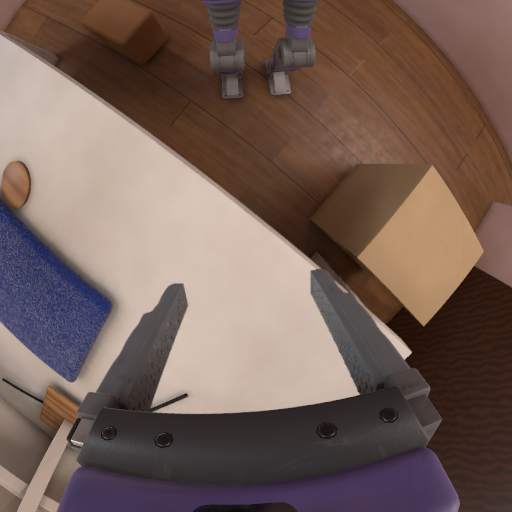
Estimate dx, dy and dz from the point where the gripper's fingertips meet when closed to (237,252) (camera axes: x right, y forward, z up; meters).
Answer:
(-0.026, 0.272, 0.027)

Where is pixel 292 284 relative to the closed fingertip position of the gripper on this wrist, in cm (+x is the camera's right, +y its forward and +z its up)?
(7.0, 29.5, -3.0)

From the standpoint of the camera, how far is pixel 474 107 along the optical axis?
965 millimetres

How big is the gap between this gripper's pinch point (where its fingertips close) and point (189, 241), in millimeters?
287

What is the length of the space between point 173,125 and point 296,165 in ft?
1.849

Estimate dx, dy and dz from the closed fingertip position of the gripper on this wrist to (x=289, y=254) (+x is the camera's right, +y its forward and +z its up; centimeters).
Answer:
(6.2, 27.7, 2.3)

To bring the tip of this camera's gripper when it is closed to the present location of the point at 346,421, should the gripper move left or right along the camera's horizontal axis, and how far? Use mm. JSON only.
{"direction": "right", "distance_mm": 26}

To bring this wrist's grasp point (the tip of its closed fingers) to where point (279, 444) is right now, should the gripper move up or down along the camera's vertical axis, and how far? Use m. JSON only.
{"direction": "down", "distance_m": 0.019}

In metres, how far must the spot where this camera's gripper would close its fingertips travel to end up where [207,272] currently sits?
0.292

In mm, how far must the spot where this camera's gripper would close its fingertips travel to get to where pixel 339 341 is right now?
74

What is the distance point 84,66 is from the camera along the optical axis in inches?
33.73

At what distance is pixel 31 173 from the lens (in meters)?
0.370

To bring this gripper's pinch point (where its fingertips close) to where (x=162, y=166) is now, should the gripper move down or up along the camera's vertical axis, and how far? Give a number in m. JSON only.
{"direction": "up", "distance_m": 0.165}

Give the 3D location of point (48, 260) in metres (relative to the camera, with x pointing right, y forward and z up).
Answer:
(-0.399, 0.395, -0.009)

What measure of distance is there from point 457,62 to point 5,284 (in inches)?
81.10

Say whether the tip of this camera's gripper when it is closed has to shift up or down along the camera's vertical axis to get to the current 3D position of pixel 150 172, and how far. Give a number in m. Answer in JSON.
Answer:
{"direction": "up", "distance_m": 0.157}

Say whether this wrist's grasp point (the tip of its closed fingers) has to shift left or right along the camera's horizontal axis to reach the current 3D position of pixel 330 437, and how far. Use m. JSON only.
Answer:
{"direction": "right", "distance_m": 0.021}

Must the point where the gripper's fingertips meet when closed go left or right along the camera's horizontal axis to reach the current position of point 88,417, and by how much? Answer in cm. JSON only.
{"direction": "left", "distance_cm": 4.7}

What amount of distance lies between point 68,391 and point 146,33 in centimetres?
127.9

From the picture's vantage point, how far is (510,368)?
0.591 meters
